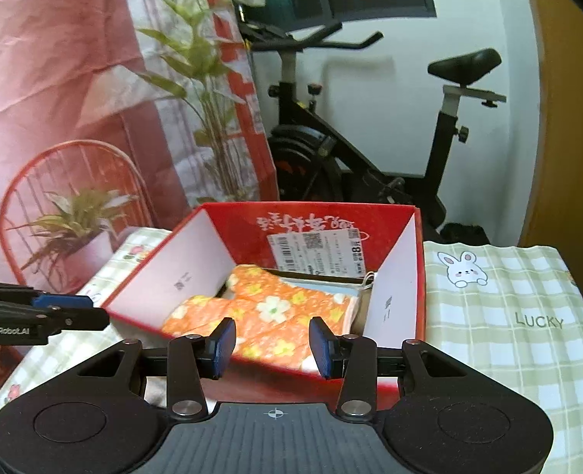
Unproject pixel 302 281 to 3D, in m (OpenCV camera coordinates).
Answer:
(0.016, 0.064, 0.416)

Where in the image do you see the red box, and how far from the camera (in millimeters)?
(396, 291), 269 millimeters

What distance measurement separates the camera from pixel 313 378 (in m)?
0.17

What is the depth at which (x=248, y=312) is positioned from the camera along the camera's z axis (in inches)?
12.25

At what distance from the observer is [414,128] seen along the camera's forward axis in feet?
3.47

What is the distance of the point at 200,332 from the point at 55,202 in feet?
1.68

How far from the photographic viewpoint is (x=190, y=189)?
81.9 cm

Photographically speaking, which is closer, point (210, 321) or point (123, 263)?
point (210, 321)

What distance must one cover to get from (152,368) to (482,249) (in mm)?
518

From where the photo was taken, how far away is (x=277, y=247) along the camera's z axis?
16.29 inches

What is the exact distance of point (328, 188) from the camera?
3.692 feet

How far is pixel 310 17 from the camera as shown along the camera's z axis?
1.12 m

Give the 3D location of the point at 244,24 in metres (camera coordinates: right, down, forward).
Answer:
(-0.159, -0.805, 0.857)

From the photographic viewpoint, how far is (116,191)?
2.035 feet

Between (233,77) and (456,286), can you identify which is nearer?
(456,286)

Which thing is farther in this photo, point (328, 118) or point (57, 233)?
point (328, 118)

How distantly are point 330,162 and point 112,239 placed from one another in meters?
0.79

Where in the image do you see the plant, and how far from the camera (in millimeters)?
[70,226], 529 millimeters

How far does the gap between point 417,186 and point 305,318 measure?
788mm
